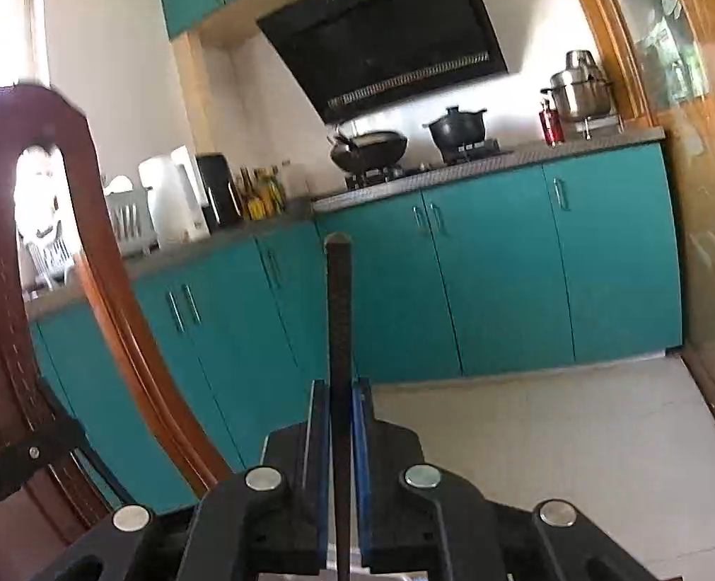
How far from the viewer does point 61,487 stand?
0.231 m

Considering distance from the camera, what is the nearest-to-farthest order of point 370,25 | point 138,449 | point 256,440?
point 138,449 → point 256,440 → point 370,25

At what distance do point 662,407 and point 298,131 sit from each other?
1.885 meters

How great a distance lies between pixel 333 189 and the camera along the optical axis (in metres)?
1.996

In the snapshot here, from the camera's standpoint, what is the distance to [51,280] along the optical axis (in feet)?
3.046

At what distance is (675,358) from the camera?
1.198 meters

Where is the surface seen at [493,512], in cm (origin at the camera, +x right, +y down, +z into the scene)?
(2.5, 4.0, 6.9)

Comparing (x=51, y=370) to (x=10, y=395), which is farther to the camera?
(x=51, y=370)

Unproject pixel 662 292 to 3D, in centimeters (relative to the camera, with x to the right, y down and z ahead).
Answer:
(100.2, 1.1, 117.3)

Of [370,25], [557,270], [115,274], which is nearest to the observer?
[115,274]

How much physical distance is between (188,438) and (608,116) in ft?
5.844

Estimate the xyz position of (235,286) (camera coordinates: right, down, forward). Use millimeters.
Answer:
(-327, -11, 1132)

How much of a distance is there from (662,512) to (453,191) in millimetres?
1103

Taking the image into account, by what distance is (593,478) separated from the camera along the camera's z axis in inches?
34.83

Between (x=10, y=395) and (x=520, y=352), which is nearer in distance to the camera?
(x=10, y=395)

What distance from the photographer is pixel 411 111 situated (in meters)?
1.766

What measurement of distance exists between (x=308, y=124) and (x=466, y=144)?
2.692ft

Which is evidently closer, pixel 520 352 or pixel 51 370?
pixel 51 370

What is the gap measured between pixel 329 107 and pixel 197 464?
5.768ft

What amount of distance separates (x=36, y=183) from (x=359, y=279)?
113.0 centimetres

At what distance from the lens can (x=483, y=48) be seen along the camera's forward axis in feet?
4.891

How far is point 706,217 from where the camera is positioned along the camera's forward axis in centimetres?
87.2

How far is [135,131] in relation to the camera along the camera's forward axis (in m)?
1.447
